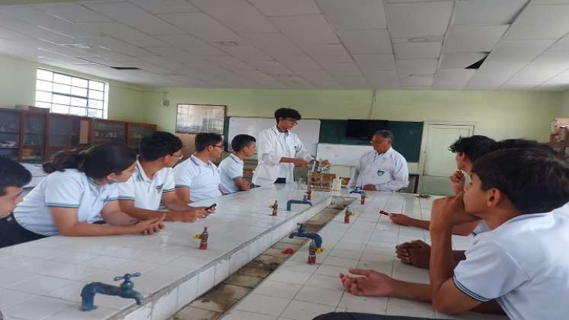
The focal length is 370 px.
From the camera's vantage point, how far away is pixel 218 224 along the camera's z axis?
2041 mm

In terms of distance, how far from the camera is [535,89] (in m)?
7.08

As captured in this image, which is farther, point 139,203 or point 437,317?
point 139,203

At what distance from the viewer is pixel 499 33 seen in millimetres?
3951

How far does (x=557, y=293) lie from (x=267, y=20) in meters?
3.70

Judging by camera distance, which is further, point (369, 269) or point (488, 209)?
point (369, 269)

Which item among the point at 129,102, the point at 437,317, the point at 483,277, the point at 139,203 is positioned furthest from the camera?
the point at 129,102

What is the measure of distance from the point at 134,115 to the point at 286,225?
903cm

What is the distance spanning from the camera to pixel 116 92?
9484mm

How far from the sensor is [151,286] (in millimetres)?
1128

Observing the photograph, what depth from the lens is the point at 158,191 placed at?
2.46 m

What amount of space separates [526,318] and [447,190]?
774 cm

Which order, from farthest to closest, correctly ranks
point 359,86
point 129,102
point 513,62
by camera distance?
point 129,102
point 359,86
point 513,62

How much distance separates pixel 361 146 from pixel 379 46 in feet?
12.8

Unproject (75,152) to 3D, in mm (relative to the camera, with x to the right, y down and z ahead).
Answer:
(-1072, -37, 1886)

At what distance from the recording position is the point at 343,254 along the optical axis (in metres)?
1.66

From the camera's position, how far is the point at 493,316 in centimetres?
112

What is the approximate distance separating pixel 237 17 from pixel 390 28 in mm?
1666

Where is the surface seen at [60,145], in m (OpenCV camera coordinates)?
(-4.88, -0.31, 8.02)

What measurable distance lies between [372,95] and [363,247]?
703cm

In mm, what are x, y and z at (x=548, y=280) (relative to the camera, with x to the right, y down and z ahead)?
(629, 287, 876)

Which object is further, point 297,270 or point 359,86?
point 359,86

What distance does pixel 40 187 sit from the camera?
1.84m
